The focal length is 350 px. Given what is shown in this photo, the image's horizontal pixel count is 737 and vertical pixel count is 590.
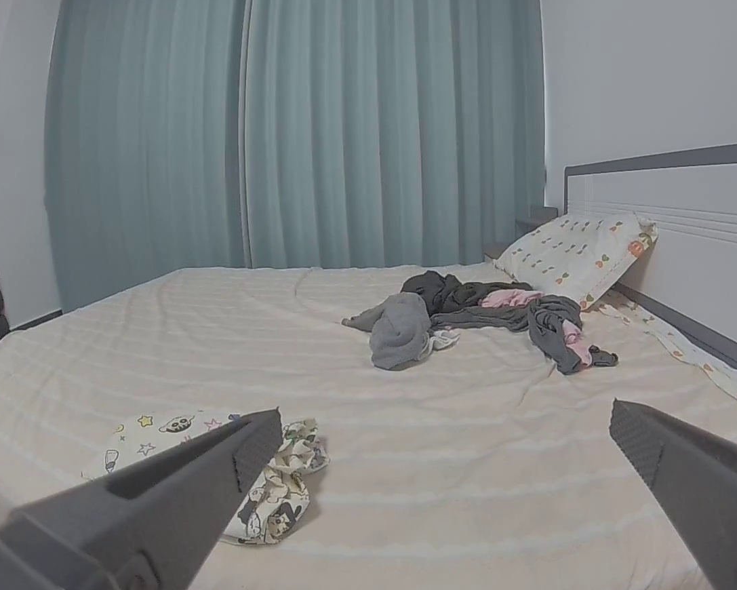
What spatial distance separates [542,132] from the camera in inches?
64.72

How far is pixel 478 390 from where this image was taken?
0.604 meters

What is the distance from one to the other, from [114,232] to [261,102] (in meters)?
1.295

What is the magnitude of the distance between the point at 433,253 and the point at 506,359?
130.5 cm

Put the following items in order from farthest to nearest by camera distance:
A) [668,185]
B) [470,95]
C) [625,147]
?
[470,95]
[625,147]
[668,185]

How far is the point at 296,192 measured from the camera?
1.890 m

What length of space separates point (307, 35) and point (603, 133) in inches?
63.20

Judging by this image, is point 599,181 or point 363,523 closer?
point 363,523

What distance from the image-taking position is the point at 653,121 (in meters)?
0.730

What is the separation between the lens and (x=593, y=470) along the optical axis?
376 mm

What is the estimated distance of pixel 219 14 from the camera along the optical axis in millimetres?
1623

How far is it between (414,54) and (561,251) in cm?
132.0

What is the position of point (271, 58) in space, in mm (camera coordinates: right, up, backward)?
(-588, 1265, -1672)

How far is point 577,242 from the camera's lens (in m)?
1.042

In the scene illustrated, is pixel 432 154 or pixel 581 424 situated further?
pixel 432 154

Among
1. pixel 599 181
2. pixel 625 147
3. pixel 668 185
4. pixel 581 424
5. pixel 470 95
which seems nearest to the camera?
pixel 581 424

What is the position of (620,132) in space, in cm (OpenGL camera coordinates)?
(86.1, 54.7, -92.7)

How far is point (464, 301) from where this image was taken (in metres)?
0.914

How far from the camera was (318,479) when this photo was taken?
1.485ft

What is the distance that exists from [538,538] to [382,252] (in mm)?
1706

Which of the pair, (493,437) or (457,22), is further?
(457,22)

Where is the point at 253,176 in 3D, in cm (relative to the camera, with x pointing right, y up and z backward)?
(-65.8, 63.5, -187.6)

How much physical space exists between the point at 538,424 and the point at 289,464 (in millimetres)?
359
